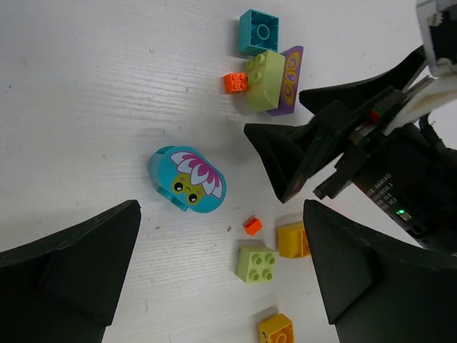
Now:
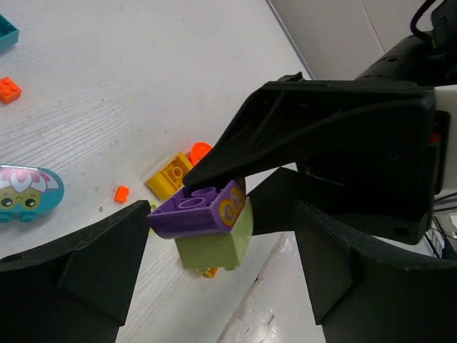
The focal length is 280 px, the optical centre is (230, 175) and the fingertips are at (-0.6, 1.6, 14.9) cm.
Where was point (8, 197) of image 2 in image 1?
[181, 183]
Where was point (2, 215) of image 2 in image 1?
[167, 194]
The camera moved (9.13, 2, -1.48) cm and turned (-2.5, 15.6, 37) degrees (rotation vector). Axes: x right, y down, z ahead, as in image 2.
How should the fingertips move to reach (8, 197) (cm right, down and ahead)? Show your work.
In image 1: (181, 183)
Lens distortion: small
Without the rotation = (181, 183) rotated by (2.5, -15.6, -37) degrees = (115, 227)
Shift in x = 115 - 8 = 107 px
Pixels from centre = 115 - 230 = -115 px
Depth = (focal length * move right - pixels from centre * move ahead) / shift = (280 * 9.13 - (-115) * (-1.48)) / 107 = (2556.4 - 170.2) / 107 = 2386.2 / 107 = 22.3 cm
Right of the camera ≈ -18.0 cm
Down from the camera ≈ 1.8 cm
From the fingertips = (right, down, depth) - fingertips = (-18.0, 1.8, 22.3) - (-0.6, 1.6, 14.9) = (-17.4, 0.2, 7.4) cm
Between the fingers? no
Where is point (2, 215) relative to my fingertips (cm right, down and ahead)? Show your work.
In image 1: (167, 194)
Lens distortion: small
Without the rotation = (167, 194) rotated by (2.5, -15.6, -37) degrees = (109, 246)
Shift in x = 109 - 2 = 107 px
Pixels from centre = 109 - 230 = -121 px
Depth = (focal length * move right - pixels from centre * move ahead) / shift = (280 * 9.13 - (-121) * (-1.48)) / 107 = (2556.4 - 179.08) / 107 = 2377.32 / 107 = 22.2 cm
Right of the camera ≈ -18.3 cm
Down from the camera ≈ 3.2 cm
From the fingertips = (right, down, depth) - fingertips = (-18.3, 3.2, 22.2) - (-0.6, 1.6, 14.9) = (-17.7, 1.6, 7.3) cm
Between the fingers? no
